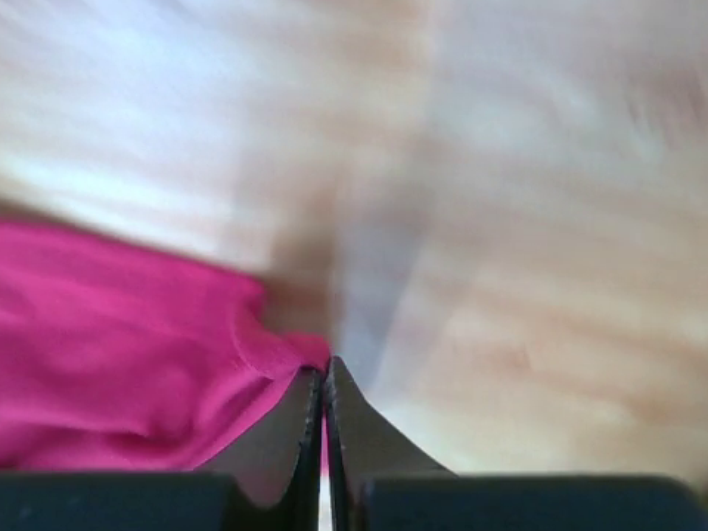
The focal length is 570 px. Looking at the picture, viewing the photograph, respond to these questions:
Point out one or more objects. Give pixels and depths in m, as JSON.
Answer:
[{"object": "cloth", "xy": [84, 338], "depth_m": 0.196}]

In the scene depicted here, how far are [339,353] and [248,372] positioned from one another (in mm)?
37

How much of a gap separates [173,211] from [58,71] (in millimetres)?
50

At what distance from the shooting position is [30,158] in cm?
17.1

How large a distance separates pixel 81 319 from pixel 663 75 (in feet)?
0.629

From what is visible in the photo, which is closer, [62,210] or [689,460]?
[62,210]

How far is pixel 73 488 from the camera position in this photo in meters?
0.032

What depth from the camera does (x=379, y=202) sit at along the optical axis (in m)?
0.176

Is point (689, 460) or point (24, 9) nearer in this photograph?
point (24, 9)

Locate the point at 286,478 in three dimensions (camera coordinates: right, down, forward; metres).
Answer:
(-0.009, 0.028, 0.072)

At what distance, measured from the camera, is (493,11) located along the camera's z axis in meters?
0.143

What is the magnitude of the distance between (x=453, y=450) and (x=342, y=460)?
0.182 m

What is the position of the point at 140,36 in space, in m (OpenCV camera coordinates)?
(-0.056, -0.060, 0.149)

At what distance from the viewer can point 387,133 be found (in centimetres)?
16.3

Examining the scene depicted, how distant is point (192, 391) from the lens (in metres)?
0.204

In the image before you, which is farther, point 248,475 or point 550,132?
point 550,132

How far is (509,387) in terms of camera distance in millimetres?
223

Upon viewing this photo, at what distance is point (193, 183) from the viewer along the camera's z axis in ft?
0.571
